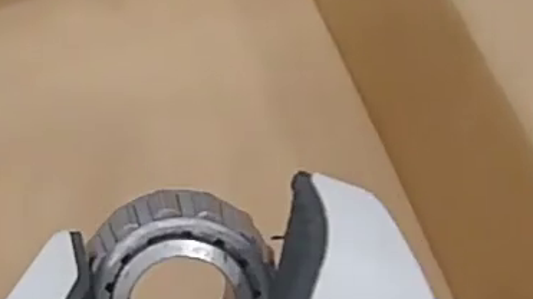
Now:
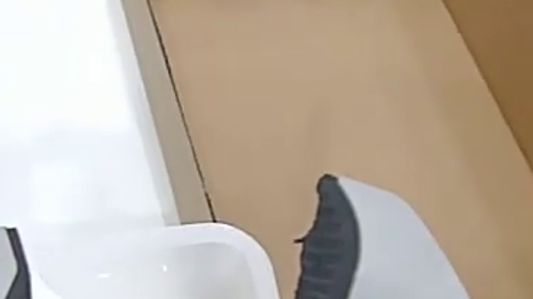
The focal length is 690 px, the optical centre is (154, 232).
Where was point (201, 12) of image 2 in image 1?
out of view
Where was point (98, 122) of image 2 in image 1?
out of view
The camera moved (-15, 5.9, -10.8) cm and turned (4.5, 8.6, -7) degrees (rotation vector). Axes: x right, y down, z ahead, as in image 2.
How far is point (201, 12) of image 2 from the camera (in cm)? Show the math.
Same point in image 1: out of view, so can't triangulate
Depth by eye ≈ 40.9 cm
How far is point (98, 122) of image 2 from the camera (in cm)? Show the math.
Same point in image 1: out of view, so can't triangulate
Depth by eye ≈ 37.9 cm
